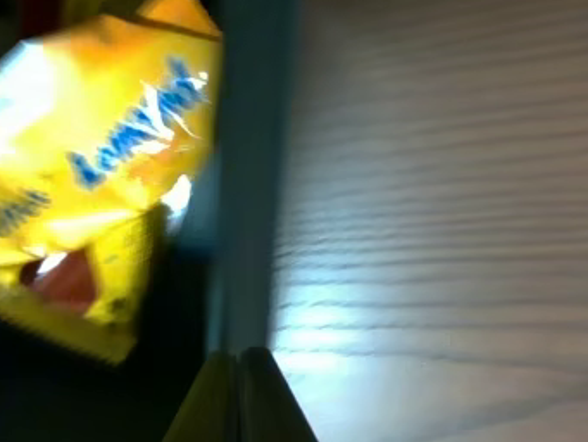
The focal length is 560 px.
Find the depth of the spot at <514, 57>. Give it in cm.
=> 15.0cm
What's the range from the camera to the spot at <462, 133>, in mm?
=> 160mm
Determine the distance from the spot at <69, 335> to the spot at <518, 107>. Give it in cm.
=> 14.5cm
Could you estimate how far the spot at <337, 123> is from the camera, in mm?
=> 161mm
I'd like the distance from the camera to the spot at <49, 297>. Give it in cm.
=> 16.2cm
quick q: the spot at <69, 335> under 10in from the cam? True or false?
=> True
